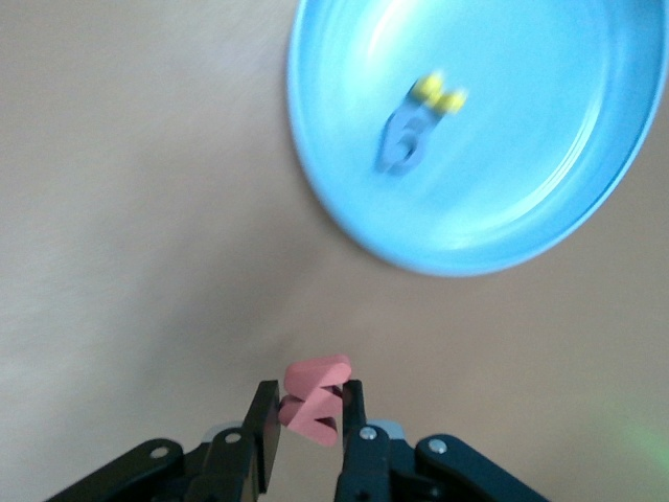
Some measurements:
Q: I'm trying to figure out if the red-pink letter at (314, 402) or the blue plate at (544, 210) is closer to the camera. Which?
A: red-pink letter
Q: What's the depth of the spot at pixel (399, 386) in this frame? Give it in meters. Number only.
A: 0.276
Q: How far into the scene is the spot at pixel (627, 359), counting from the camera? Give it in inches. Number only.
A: 12.0
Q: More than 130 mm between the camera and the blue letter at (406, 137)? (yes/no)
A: yes
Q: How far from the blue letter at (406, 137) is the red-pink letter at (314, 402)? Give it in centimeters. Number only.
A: 14.2
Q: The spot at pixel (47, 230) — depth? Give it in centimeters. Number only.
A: 20.5
